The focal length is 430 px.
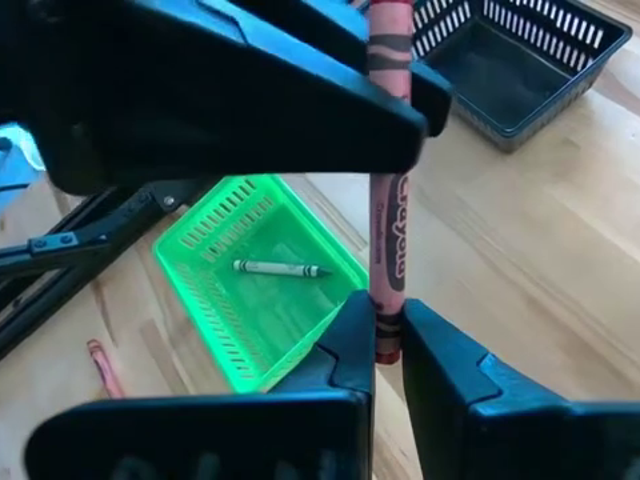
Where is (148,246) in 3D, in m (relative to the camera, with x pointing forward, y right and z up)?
(0.435, -0.166, -0.006)

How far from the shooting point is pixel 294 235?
0.372 metres

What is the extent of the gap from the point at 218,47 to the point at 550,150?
0.307 meters

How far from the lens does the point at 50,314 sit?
44.7cm

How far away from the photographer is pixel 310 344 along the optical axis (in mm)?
282

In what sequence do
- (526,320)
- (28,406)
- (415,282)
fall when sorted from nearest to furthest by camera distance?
1. (526,320)
2. (415,282)
3. (28,406)

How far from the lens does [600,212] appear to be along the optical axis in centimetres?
28.5

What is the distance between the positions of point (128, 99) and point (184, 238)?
0.281m

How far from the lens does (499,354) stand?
0.278 metres

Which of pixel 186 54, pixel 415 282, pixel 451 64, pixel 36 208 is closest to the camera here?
pixel 186 54

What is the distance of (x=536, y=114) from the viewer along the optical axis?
0.278 meters

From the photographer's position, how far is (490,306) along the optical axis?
0.291 m

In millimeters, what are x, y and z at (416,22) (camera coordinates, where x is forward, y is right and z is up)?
(363, 83, 186)

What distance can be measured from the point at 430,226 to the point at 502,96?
12.6 cm

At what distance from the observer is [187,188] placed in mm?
412

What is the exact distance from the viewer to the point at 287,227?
0.377 meters

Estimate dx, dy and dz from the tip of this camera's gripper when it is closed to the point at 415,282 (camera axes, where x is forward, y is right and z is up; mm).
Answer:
(211, 52, -13)

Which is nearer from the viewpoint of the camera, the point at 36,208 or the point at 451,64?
the point at 451,64

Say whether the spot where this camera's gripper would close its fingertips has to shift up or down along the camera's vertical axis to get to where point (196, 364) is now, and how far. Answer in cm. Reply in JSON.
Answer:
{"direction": "down", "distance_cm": 8.4}

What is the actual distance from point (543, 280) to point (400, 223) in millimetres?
235

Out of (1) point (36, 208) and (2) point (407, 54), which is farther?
(1) point (36, 208)

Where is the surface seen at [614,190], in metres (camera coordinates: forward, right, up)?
(0.286, 0.207, 0.035)

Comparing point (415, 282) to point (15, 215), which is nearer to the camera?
point (415, 282)

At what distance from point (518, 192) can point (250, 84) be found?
28.2cm

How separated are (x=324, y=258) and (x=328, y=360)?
28.1cm

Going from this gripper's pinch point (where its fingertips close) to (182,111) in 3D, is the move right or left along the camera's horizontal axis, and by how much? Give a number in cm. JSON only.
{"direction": "left", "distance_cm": 4.7}

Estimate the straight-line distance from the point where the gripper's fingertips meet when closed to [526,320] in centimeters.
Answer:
21.1
